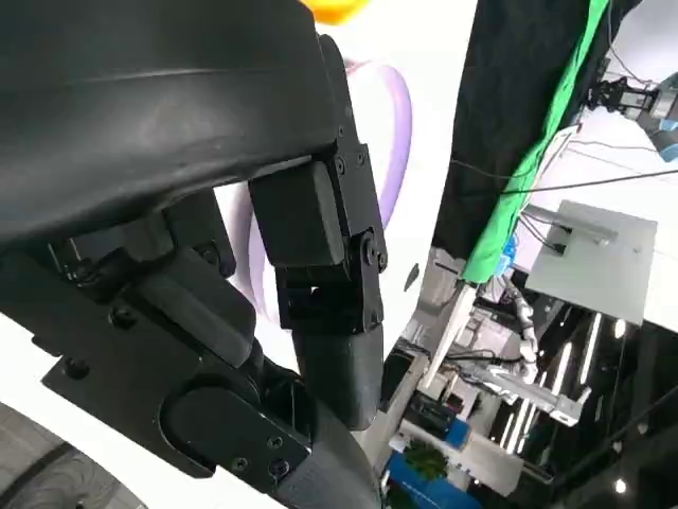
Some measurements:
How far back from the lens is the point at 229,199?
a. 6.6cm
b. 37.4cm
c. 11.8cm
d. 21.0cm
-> d. 21.0cm
